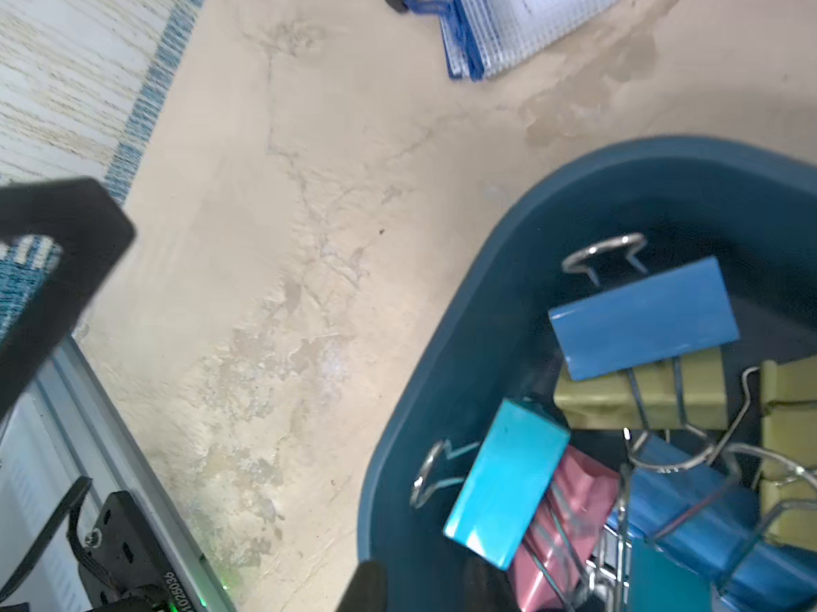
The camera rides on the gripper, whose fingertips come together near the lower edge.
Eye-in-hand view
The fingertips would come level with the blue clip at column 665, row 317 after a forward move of 6.8 centimeters.
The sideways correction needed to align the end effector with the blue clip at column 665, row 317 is 7.3 centimeters to the right.
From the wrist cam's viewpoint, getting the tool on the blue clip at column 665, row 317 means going up.
